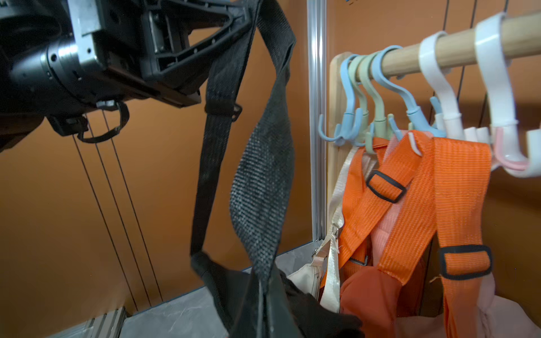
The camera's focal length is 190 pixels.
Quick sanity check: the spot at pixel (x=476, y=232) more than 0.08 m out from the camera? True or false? True.
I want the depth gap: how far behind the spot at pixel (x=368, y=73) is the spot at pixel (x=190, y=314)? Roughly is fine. Approximately 0.29 m.
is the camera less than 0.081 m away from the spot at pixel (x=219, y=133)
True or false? False.
